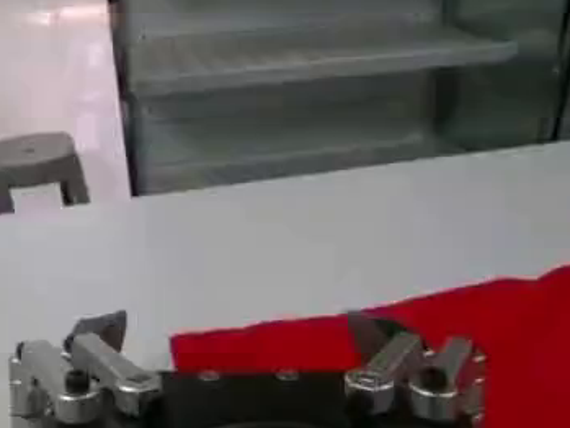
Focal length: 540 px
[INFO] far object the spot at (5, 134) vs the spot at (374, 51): the spot at (5, 134)
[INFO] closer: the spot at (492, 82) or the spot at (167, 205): the spot at (167, 205)
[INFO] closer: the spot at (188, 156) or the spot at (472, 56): the spot at (472, 56)
